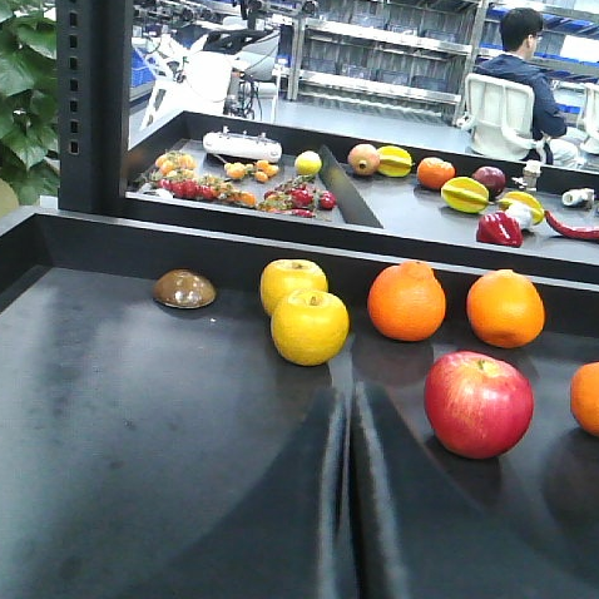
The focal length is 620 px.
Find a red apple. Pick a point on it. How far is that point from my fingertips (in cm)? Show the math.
Where the fingertips would meet: pixel (348, 427), depth ~ 12.0 cm
Red apple: pixel (479, 397), depth ~ 53.9 cm
Forward = object depth - fingertip depth = 53.9 - 12.0 = 41.9 cm
Right of the fingertips ~ 11.4 cm
Down from the fingertips ~ 7.9 cm
Straight-line distance = sqrt(forward**2 + right**2 + down**2) = sqrt(41.9**2 + 11.4**2 + 7.9**2) = 44.1 cm
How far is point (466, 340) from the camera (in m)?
0.804
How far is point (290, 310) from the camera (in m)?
0.657
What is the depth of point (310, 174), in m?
1.409
